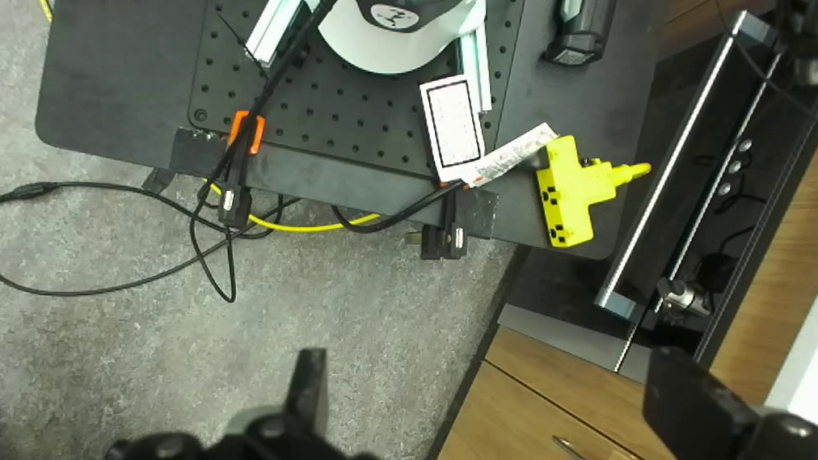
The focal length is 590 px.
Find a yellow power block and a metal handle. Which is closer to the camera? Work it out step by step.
Yellow power block: at (576, 184), depth ≈ 59.7 cm
Metal handle: at (562, 441), depth ≈ 86.5 cm
Depths: 59.7 < 86.5
Closer: yellow power block
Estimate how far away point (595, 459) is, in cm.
79.0
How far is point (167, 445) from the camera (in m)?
0.107
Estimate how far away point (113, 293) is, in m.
1.337
